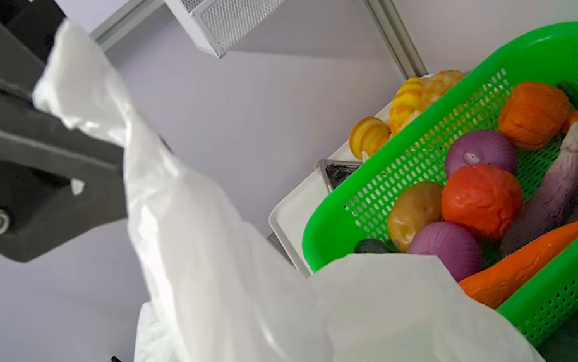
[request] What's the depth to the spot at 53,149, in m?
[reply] roughly 0.092 metres
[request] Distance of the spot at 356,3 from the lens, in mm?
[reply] roughly 726 millimetres
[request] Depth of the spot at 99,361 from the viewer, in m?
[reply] roughly 0.758 metres
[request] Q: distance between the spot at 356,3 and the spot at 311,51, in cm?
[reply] roughly 11.0 centimetres
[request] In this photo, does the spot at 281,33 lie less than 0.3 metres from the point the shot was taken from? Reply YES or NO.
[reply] NO
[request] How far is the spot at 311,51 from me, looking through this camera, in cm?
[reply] roughly 72.2 centimetres
